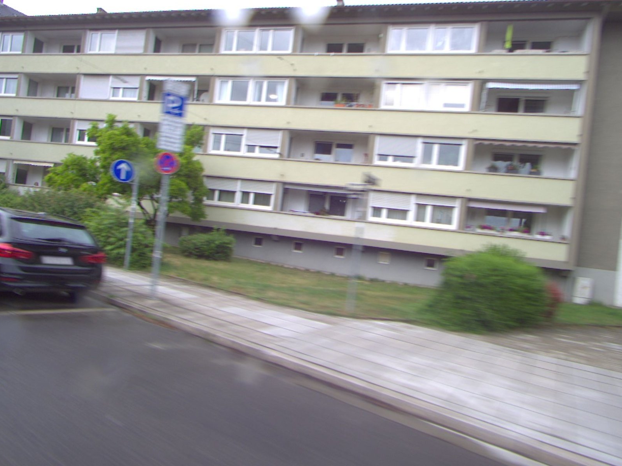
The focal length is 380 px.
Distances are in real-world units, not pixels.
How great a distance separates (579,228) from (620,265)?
8.40ft

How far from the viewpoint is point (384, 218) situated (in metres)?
19.1

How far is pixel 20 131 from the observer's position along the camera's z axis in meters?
26.4

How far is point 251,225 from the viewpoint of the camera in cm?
2088

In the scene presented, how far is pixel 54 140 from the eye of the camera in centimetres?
2749

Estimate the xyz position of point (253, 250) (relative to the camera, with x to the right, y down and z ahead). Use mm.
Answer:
(-3206, 938, 21635)

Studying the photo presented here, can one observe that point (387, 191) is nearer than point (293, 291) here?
No

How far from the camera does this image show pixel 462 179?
59.2 feet

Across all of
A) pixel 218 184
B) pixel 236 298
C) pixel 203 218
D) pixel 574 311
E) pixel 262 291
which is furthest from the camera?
pixel 218 184

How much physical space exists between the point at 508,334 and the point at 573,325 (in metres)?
3.13

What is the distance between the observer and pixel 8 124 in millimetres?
29720

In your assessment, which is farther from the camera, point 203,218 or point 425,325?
point 203,218

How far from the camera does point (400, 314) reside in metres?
8.46

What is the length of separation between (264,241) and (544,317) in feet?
48.9

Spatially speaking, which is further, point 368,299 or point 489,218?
point 489,218

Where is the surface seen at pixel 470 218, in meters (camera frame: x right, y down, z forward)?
(8.09, -0.69, 19.11)

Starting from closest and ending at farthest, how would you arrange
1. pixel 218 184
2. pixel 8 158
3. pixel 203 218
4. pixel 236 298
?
pixel 236 298 → pixel 203 218 → pixel 218 184 → pixel 8 158

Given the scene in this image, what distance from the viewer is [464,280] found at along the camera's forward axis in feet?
27.0

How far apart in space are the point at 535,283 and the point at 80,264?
913 centimetres

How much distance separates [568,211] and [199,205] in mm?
17236

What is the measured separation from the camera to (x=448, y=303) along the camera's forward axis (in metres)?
8.23

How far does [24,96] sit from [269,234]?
19490 mm

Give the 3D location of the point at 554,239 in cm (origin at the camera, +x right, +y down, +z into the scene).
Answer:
(1178, 31, 1798)
